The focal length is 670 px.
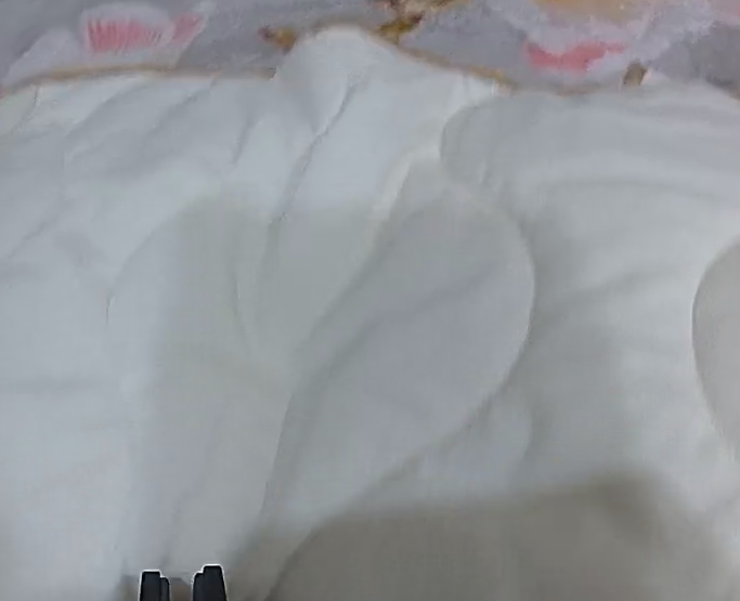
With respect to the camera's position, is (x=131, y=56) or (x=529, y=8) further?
(x=131, y=56)

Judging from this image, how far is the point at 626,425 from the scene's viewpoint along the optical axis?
114 millimetres

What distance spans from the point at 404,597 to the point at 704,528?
0.055 metres

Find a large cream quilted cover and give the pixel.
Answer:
(281, 298)

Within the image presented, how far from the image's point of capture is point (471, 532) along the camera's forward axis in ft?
0.360

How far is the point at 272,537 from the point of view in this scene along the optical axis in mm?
118

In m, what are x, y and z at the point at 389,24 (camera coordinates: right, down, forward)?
(0.018, -0.145, 0.334)

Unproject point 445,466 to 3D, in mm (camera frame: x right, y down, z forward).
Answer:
(14, 29, 119)

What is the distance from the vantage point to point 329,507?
0.119m

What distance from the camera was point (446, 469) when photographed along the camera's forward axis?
11.9 centimetres

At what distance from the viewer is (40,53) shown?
15.93 inches

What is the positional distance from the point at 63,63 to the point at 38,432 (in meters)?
0.345

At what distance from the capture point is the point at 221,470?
12.7 cm

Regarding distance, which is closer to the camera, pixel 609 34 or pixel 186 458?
pixel 186 458

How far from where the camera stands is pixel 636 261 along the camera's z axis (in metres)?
0.138

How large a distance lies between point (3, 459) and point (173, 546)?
46 mm

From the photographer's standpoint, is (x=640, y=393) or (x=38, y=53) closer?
(x=640, y=393)

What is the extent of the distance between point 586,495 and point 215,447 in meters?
0.073
